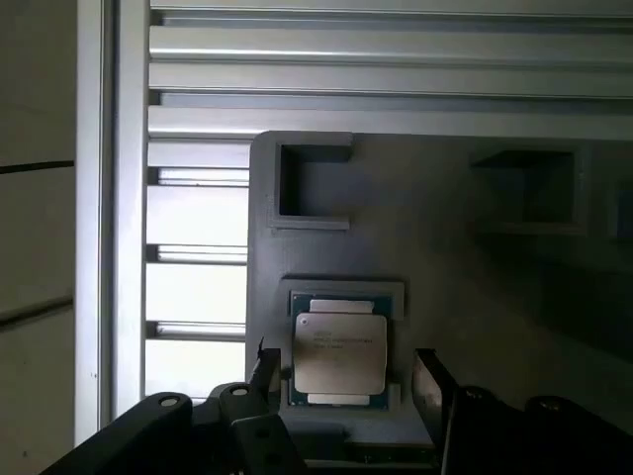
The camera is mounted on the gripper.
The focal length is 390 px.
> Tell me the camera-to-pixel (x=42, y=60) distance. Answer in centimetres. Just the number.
104.1
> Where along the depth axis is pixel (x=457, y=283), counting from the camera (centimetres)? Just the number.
19.2
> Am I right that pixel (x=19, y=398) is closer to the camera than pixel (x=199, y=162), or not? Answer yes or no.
no
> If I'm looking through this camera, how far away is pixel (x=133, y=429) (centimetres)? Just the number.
8.7
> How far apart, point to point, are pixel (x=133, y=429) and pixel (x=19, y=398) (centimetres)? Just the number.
132.8
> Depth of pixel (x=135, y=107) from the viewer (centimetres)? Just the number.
19.8
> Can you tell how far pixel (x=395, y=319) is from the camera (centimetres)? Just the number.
18.1
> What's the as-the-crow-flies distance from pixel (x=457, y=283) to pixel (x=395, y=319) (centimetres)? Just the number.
3.8
